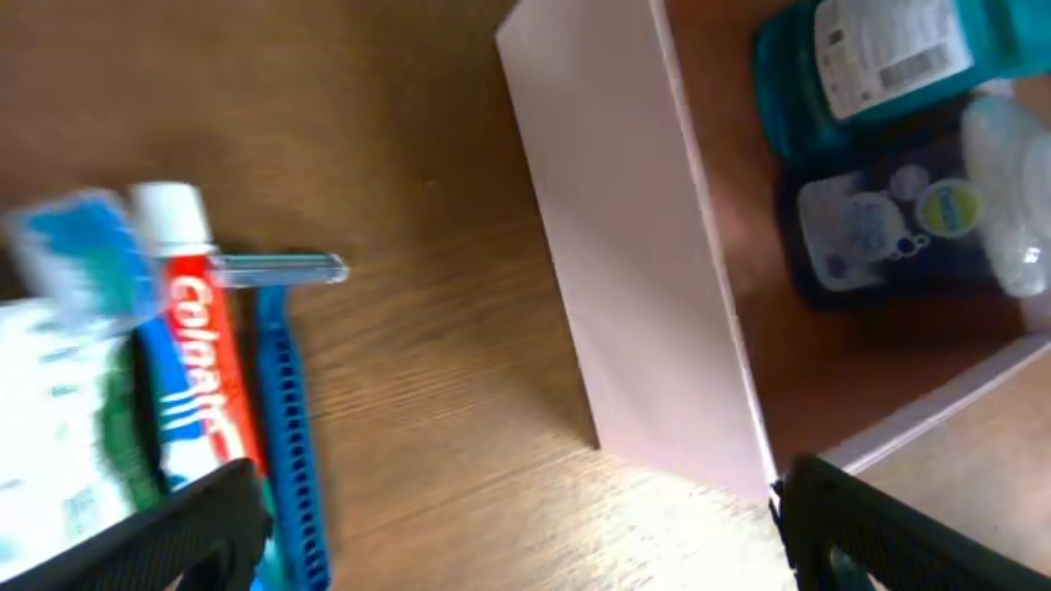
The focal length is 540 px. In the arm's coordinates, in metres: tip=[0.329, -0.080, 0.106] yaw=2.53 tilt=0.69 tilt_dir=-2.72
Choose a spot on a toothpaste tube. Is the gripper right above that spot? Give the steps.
Toothpaste tube: at (194, 352)
Spot straight below the gripper: (405, 420)
Gap right in the image ~ -0.067 m
Gap up in the image ~ 0.024 m
Image right, in the arm's axes = (cos(yaw), sin(yaw)) = (cos(2.53), sin(2.53)) = (-0.819, 0.574)
Image up, in the arm's axes = (-sin(yaw), cos(yaw)) = (-0.574, -0.819)
Move = gap right * image right + gap up * image up = -0.067 * (-0.819, 0.574) + 0.024 * (-0.574, -0.819) = (0.041, -0.058) m
Goal = tip + move = (0.329, -0.080) + (0.041, -0.058) = (0.370, -0.138) m
Length of the move = sqrt(0.041**2 + (-0.058)**2) = 0.071 m
Lined up (within 0.02 m)? 0.071 >= 0.02, so no
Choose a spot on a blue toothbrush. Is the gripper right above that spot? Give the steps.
Blue toothbrush: at (283, 429)
Spot straight below the gripper: (405, 420)
Gap right in the image ~ -0.042 m
Gap up in the image ~ 0.000 m
Image right, in the arm's axes = (cos(yaw), sin(yaw)) = (cos(2.53), sin(2.53)) = (-0.819, 0.574)
Image up, in the arm's axes = (-sin(yaw), cos(yaw)) = (-0.574, -0.819)
Move = gap right * image right + gap up * image up = -0.042 * (-0.819, 0.574) + 0.000 * (-0.574, -0.819) = (0.034, -0.024) m
Goal = tip + move = (0.329, -0.080) + (0.034, -0.024) = (0.363, -0.104) m
Length of the move = sqrt(0.034**2 + (-0.024)**2) = 0.042 m
Lined up (within 0.02 m)? 0.042 >= 0.02, so no
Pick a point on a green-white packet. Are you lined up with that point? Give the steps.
Green-white packet: at (58, 429)
Spot straight below the gripper: (405, 420)
Gap right in the image ~ -0.096 m
Gap up in the image ~ 0.004 m
Image right, in the arm's axes = (cos(yaw), sin(yaw)) = (cos(2.53), sin(2.53)) = (-0.819, 0.574)
Image up, in the arm's axes = (-sin(yaw), cos(yaw)) = (-0.574, -0.819)
Move = gap right * image right + gap up * image up = -0.096 * (-0.819, 0.574) + 0.004 * (-0.574, -0.819) = (0.076, -0.058) m
Goal = tip + move = (0.329, -0.080) + (0.076, -0.058) = (0.405, -0.138) m
Length of the move = sqrt(0.076**2 + (-0.058)**2) = 0.096 m
Lined up (within 0.02 m)? 0.096 >= 0.02, so no
